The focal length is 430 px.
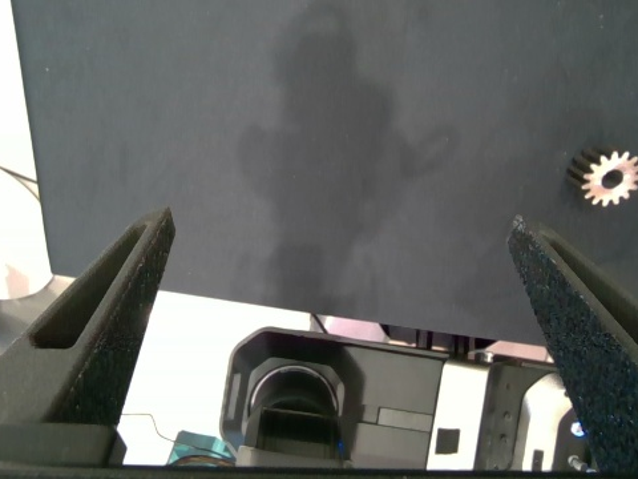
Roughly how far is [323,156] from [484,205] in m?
0.139

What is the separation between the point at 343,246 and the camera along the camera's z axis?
1.243ft

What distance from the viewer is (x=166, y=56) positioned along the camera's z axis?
12.39 inches

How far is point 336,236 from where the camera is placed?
37.5 centimetres

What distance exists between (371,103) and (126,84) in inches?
7.36

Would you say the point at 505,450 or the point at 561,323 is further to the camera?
the point at 505,450

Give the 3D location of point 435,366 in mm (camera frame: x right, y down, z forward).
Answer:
(126, 138, 474)

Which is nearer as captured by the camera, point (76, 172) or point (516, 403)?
point (76, 172)

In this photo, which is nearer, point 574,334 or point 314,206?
point 574,334

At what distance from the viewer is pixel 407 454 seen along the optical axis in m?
0.475

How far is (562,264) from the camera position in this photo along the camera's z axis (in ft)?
0.333

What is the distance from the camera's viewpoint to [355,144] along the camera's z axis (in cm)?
34.1

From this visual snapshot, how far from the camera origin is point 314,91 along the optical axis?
324 mm

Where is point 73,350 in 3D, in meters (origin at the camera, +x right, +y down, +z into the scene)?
(-0.043, 0.019, 0.074)

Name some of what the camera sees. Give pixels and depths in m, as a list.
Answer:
- tabletop (306, 133): 0.338 m

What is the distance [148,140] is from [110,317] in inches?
11.52

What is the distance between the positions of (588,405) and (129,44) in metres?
0.345

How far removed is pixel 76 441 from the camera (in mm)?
60
